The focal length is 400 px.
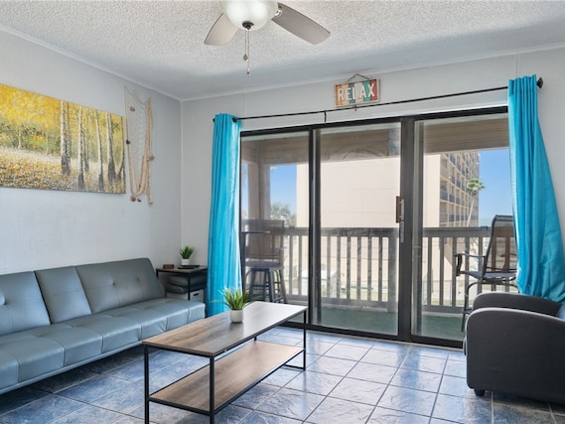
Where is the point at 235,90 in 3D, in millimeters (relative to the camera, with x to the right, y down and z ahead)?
(-517, -1343, 4462)

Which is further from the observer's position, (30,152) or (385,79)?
(385,79)

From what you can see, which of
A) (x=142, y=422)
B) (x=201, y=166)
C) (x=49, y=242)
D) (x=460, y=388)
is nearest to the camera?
(x=142, y=422)

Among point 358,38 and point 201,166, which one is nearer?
point 358,38

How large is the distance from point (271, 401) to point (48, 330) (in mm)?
1648

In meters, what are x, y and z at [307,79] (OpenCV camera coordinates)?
(0.25, -1.34, 4.07)

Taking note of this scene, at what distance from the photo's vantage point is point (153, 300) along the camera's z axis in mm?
3853

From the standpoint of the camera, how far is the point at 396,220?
3.78 metres

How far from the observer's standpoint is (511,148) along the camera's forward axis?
321cm

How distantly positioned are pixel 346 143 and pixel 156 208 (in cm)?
216

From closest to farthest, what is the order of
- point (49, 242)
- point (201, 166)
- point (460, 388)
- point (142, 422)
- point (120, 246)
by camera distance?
point (142, 422), point (460, 388), point (49, 242), point (120, 246), point (201, 166)

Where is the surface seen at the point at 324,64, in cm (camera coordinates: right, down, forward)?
(38, -134, 365)

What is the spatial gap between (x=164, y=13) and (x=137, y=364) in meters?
2.61

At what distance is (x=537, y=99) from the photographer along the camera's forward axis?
10.5 feet

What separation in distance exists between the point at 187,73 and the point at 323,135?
4.83 feet

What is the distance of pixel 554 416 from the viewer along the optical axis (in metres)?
2.35

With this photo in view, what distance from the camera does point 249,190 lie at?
178 inches

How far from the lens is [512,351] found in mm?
2447

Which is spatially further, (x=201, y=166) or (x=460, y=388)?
(x=201, y=166)

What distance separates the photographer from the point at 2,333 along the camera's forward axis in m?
2.74

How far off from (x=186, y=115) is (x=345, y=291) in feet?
8.99

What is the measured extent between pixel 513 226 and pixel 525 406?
1.42m

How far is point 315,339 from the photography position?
12.7 ft
